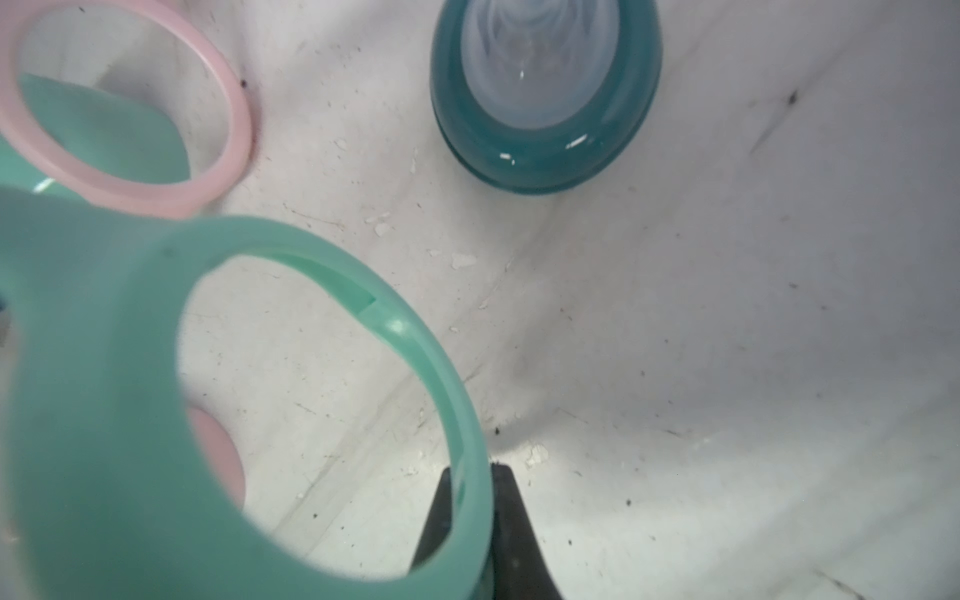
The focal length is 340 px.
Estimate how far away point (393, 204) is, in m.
0.132
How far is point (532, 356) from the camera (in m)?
0.122
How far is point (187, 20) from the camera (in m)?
0.152
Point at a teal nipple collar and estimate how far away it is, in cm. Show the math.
Location: (545, 172)
Edges: (430, 97), (654, 97)
Span in the image = 654 - 430 = 224 px
True span ~ 6.5 cm
Depth = focal length * true span / span in the image = 340 * 6.5 / 224 = 9.9 cm
